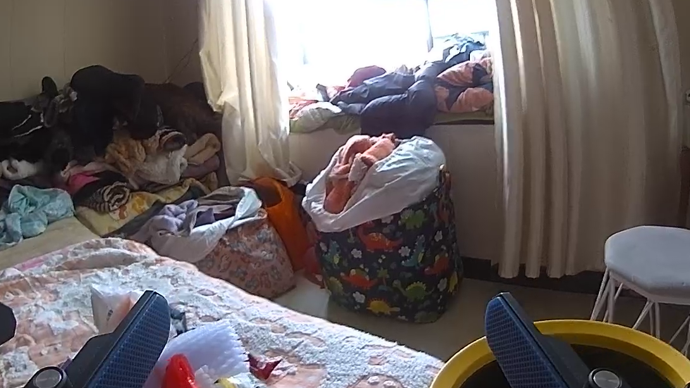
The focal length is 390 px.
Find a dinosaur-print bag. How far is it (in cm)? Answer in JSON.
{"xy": [396, 266], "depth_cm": 123.2}
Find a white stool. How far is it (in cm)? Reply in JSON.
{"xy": [653, 269], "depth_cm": 54.5}
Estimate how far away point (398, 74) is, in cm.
165.5
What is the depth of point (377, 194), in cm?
119.1
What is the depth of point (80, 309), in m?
0.514
